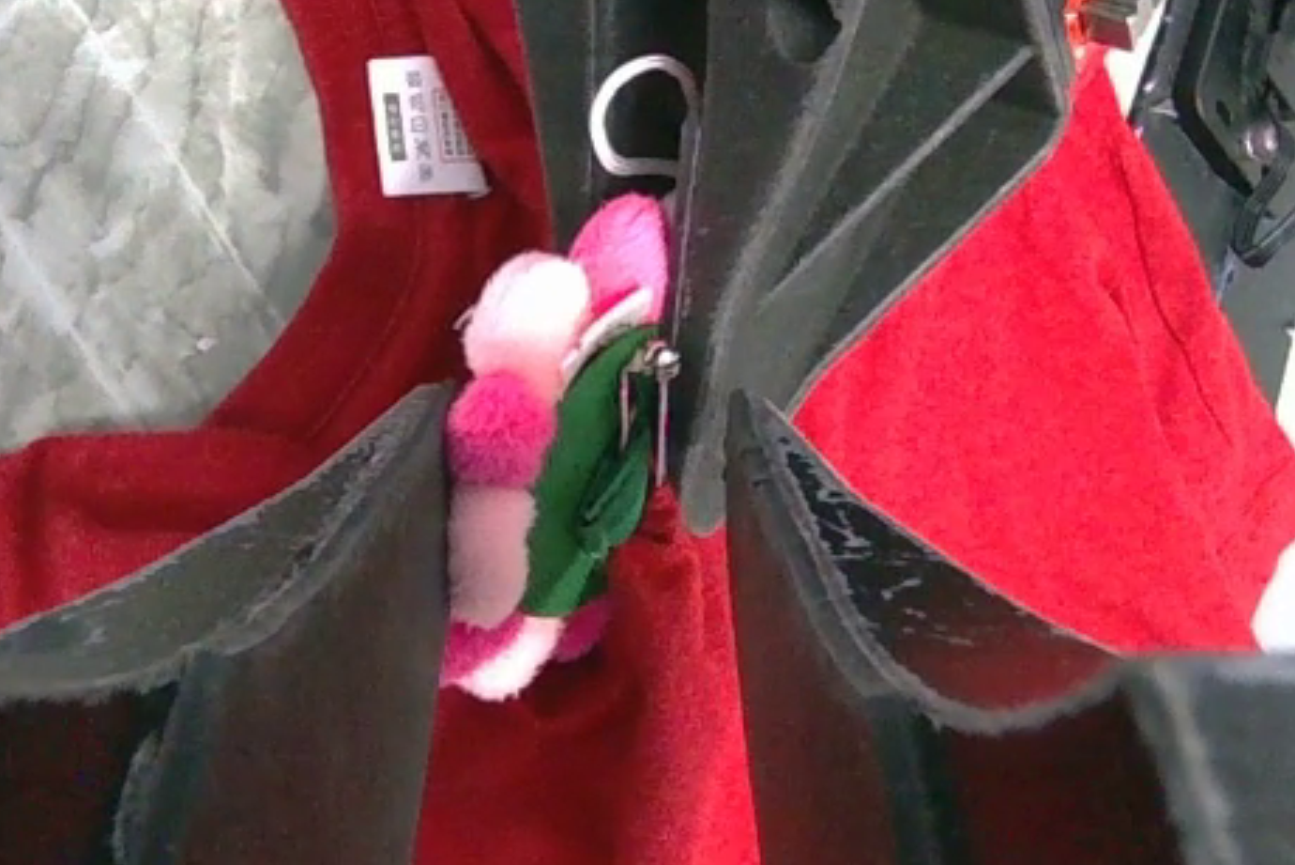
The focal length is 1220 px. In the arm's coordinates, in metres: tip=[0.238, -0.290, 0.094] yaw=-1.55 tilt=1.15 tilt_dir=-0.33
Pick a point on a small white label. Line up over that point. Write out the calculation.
Small white label: pixel (420, 133)
Where the gripper would land: (594, 417)
Gap right in the picture ≈ 0.010 m, after correcting for the viewing angle (in raw pixels, the point is left of the landing spot)
Gap up in the picture ≈ 0.052 m
Picture right, in the arm's axes = (cos(yaw), sin(yaw)) = (cos(-1.55), sin(-1.55)) = (0.021, -1.000)
Picture up, in the arm's axes = (-sin(yaw), cos(yaw)) = (1.000, 0.021)
Move = gap right × picture right + gap up × picture up = 0.010 × (0.021, -1.000) + 0.052 × (1.000, 0.021) = (0.052, -0.009) m
Target = tip + move = (0.238, -0.290) + (0.052, -0.009) = (0.290, -0.299) m
Length of the move = √(0.052² + (-0.009)²) = 0.053 m
Lined up to begin with (within 0.02 m)? 0.053 ≥ 0.02, so no
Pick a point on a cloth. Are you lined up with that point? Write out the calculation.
Cloth: pixel (1040, 415)
Where the gripper would land: (594, 417)
Gap right in the picture ≈ 0.202 m
Gap up in the picture ≈ 0.006 m
Picture right, in the arm's axes = (cos(yaw), sin(yaw)) = (cos(-1.55), sin(-1.55)) = (0.021, -1.000)
Picture up, in the arm's axes = (-sin(yaw), cos(yaw)) = (1.000, 0.021)
Move = gap right × picture right + gap up × picture up = 0.202 × (0.021, -1.000) + 0.006 × (1.000, 0.021) = (0.010, -0.202) m
Target = tip + move = (0.238, -0.290) + (0.010, -0.202) = (0.248, -0.492) m
Length of the move = √(0.010² + (-0.202)²) = 0.202 m
Lined up (within 0.02 m)? 0.202 ≥ 0.02, so no
